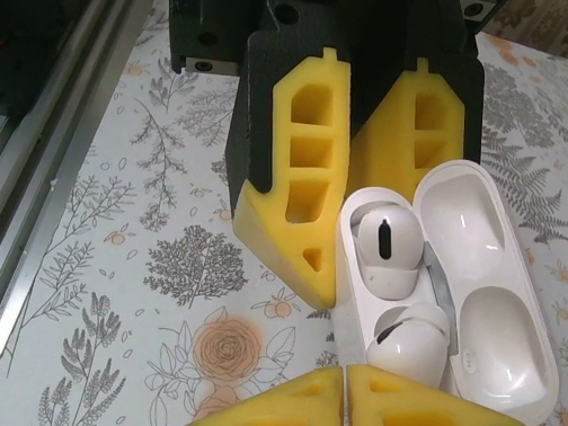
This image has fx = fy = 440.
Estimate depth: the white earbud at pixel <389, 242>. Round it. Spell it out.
four inches
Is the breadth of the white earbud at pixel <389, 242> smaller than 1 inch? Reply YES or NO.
YES
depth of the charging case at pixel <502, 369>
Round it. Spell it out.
four inches
